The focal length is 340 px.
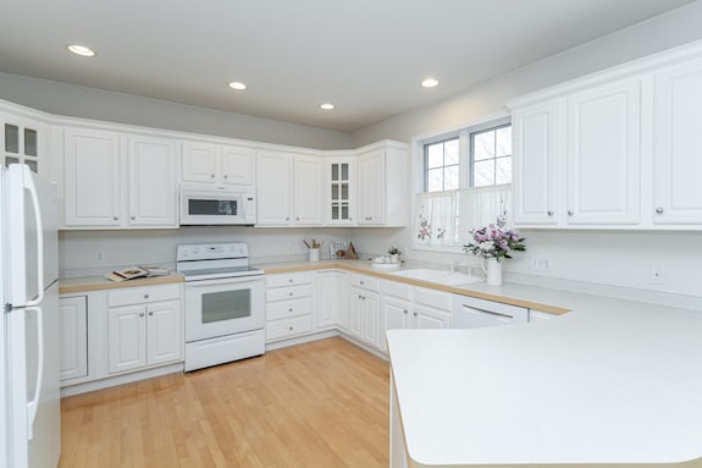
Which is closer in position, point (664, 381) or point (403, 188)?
point (664, 381)

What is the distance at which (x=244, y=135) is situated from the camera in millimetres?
4207

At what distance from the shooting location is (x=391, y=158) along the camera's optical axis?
392 cm

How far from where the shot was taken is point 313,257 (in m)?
4.45

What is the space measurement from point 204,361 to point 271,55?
2803mm

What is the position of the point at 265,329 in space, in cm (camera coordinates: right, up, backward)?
(-92, -103, -372)

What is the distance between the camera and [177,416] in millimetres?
2544

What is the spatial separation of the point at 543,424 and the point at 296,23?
244 centimetres

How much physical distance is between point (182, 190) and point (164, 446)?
87.4 inches

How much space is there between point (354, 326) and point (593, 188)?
8.76 feet

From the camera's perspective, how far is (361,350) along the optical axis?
3817 millimetres

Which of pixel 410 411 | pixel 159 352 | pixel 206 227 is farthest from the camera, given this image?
pixel 206 227

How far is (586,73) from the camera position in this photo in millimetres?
2365

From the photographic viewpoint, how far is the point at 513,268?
9.31ft

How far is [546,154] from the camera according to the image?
7.57ft

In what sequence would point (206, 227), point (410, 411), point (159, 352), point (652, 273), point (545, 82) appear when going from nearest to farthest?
point (410, 411) < point (652, 273) < point (545, 82) < point (159, 352) < point (206, 227)

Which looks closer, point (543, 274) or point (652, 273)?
point (652, 273)

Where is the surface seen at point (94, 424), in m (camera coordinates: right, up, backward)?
(-1.79, -1.33, -2.46)

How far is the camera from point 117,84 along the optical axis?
3263 millimetres

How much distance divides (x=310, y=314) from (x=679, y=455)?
3.57 metres

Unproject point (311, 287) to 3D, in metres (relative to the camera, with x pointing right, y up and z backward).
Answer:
(-0.45, -0.63, -4.04)

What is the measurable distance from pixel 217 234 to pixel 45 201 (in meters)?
2.28
